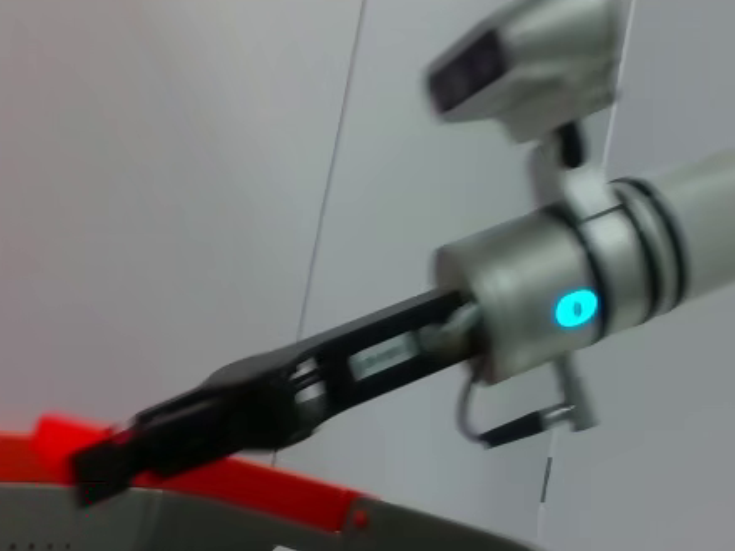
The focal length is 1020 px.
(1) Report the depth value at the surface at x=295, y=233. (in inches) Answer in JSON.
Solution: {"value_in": 25.9}
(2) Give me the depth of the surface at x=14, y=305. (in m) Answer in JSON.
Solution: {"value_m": 0.509}
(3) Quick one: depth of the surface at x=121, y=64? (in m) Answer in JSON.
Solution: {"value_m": 0.541}
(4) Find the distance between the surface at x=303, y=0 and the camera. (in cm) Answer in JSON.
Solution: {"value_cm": 64.3}
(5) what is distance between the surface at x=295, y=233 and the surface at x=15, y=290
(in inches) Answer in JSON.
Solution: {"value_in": 7.8}
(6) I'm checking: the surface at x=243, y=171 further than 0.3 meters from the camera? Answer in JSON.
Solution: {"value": true}
